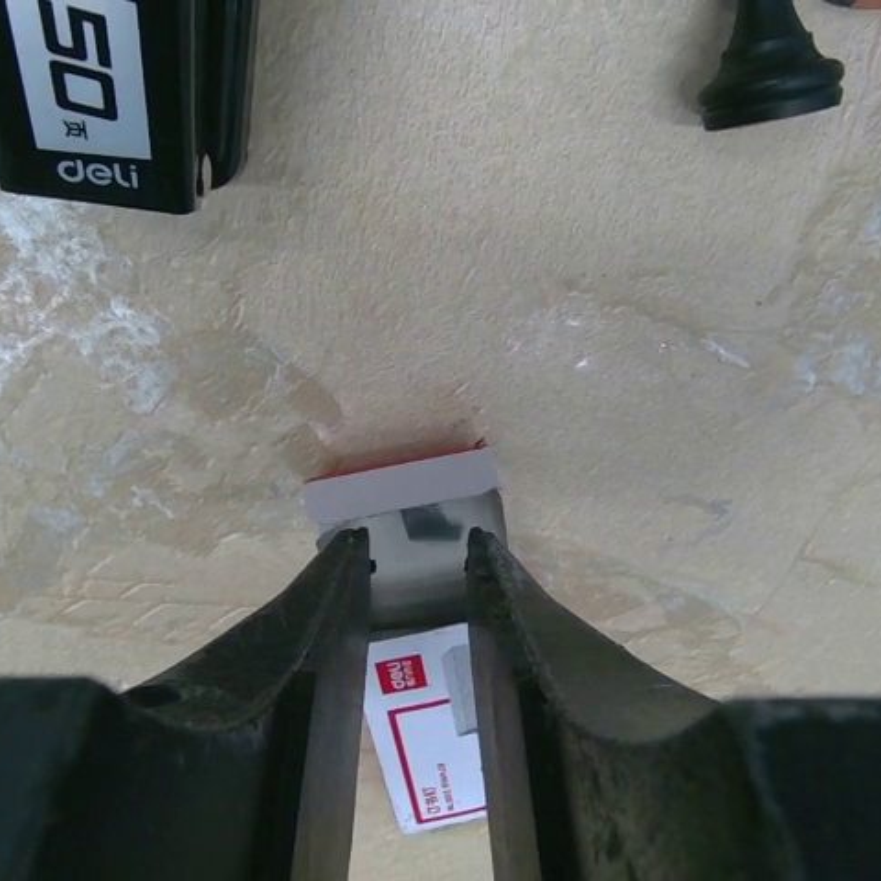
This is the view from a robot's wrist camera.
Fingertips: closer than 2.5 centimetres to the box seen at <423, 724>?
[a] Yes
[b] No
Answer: [b] No
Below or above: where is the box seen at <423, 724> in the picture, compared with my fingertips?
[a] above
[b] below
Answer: [b] below
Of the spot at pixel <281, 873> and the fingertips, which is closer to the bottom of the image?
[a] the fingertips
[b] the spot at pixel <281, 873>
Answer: [b] the spot at pixel <281, 873>
